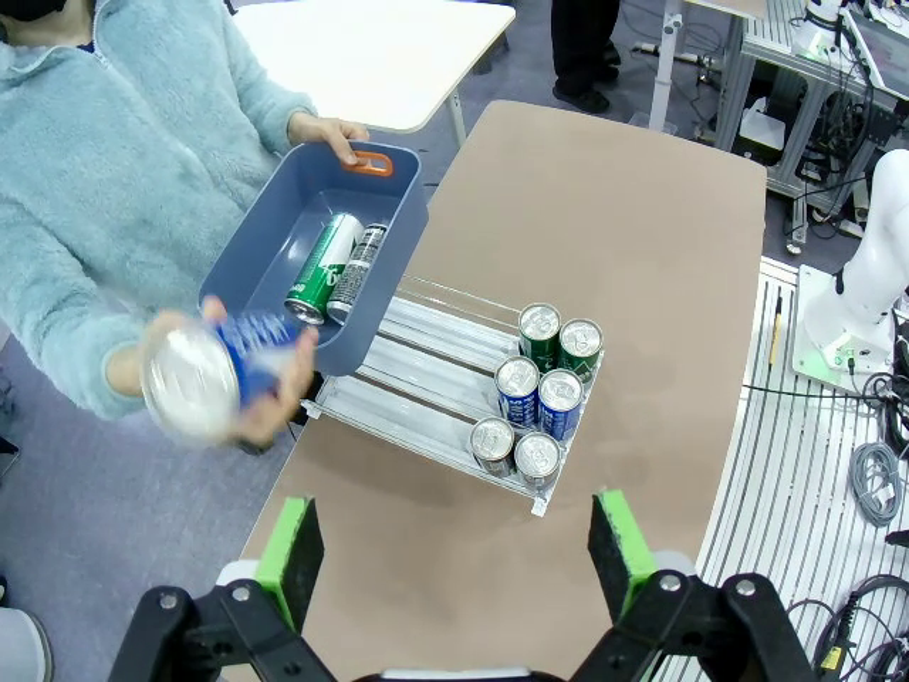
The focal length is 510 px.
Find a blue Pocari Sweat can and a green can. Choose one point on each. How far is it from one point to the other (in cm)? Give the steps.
Blue Pocari Sweat can: pixel (516, 375), depth: about 58.6 cm
Green can: pixel (323, 269), depth: about 56.3 cm
Offset across the image: about 25.1 cm
Depth offset = 58.6 - 56.3 = 2.3 cm
Distance = sqrt(offset across the image^2 + depth offset^2) = sqrt(25.1^2 + 2.3^2) = 25.2 cm
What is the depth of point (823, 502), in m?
0.69
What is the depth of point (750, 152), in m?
1.76
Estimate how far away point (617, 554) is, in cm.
11.5
